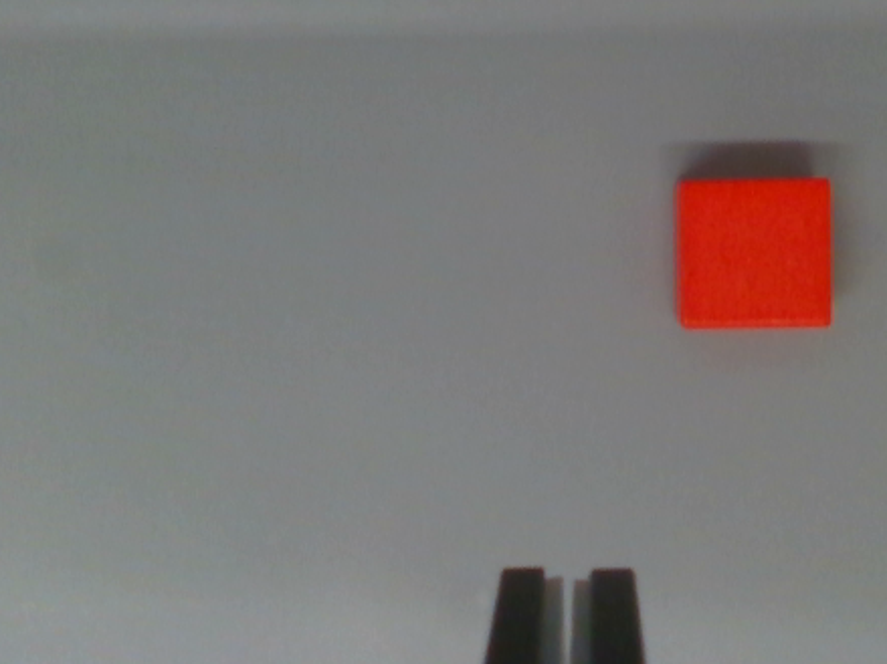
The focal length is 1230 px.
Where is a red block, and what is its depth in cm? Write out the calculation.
Pixel: (754, 239)
Edges: (677, 253), (831, 253)
Apparent size = 831 − 677 = 154 px
Actual size ≈ 4.6 cm
Depth = focal length × actual size ÷ apparent size = 1230 × 4.6 ÷ 154 = 36.7 cm
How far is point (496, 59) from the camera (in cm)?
38.3
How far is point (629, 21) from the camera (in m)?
0.38
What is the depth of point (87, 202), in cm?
38.1
